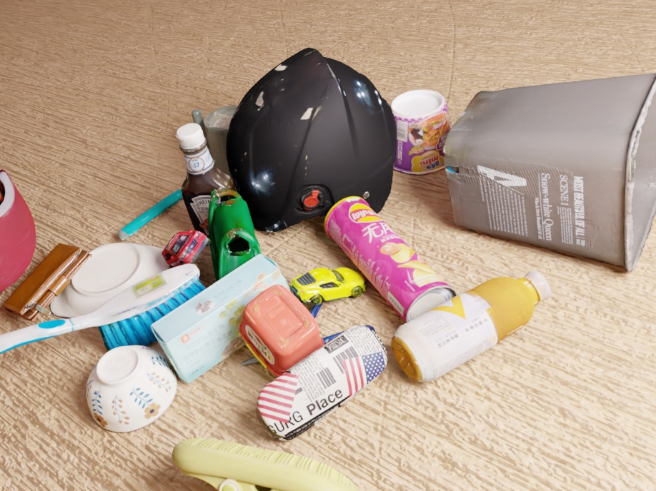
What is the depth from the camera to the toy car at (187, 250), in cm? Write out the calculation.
Edges: (196, 230), (170, 267)
Actual size across the view ≈ 6.4 cm
Size in the image = √((196 − 170)² + (267 − 230)²) = 45 px
Focal length ≈ 660 px
Distance = focal length × actual size ÷ size in the image = 660 × 6.4 ÷ 45 = 93.9 cm
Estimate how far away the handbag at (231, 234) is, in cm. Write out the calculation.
Edges: (224, 188), (237, 267)
Actual size across the view ≈ 11.2 cm
Size in the image = √((237 − 224)² + (267 − 188)²) = 80 px
Distance = focal length × actual size ÷ size in the image = 660 × 11.2 ÷ 80 = 92.4 cm
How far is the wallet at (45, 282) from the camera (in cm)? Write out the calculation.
Edges: (78, 247), (19, 316)
Actual size across the view ≈ 13.5 cm
Size in the image = √((78 − 19)² + (316 − 247)²) = 91 px
Distance = focal length × actual size ÷ size in the image = 660 × 13.5 ÷ 91 = 97.9 cm
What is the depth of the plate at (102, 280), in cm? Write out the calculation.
Edges: (50, 311), (161, 247)
Actual size across the view ≈ 19.2 cm
Size in the image = √((161 − 50)² + (311 − 247)²) = 128 px
Distance = focal length × actual size ÷ size in the image = 660 × 19.2 ÷ 128 = 99.0 cm
